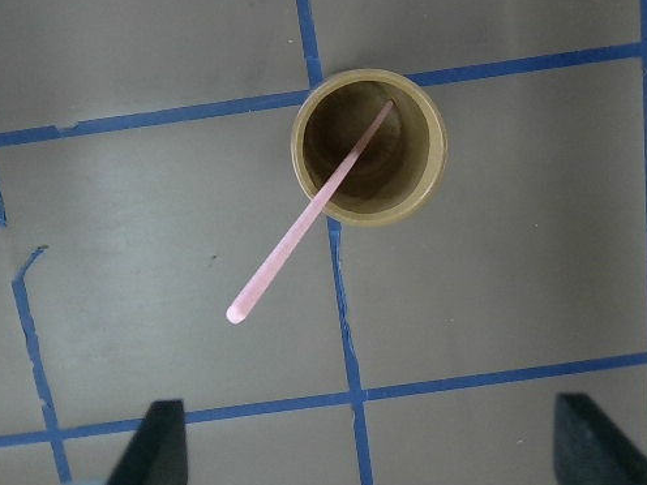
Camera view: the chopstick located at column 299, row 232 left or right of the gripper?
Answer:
left
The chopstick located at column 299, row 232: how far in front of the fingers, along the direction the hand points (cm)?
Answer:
13.2 cm
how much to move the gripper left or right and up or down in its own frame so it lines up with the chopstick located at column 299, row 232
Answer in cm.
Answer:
left 2.3 cm and up 2.7 cm
